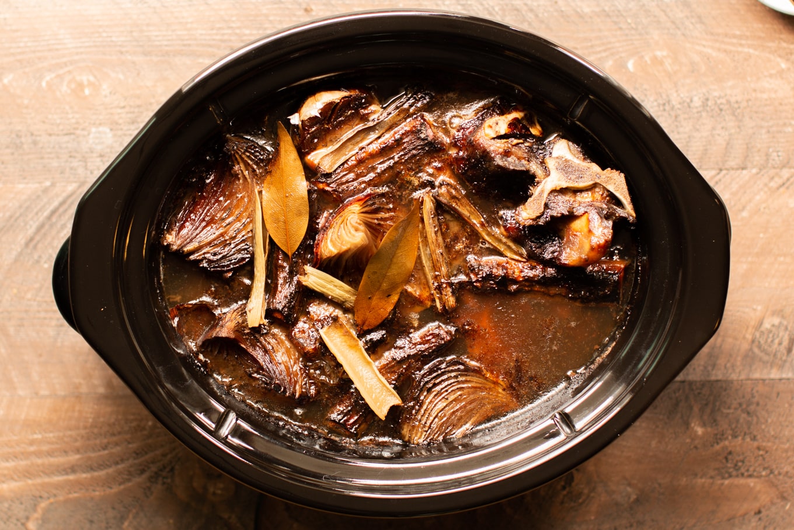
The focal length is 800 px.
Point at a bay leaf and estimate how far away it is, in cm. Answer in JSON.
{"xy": [286, 196], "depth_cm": 45.0}
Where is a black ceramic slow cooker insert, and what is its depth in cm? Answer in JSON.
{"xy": [420, 478], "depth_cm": 44.8}
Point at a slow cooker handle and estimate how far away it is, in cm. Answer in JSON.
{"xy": [63, 284], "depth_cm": 47.0}
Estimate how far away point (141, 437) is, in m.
0.556
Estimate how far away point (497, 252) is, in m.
0.470
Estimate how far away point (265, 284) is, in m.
0.462
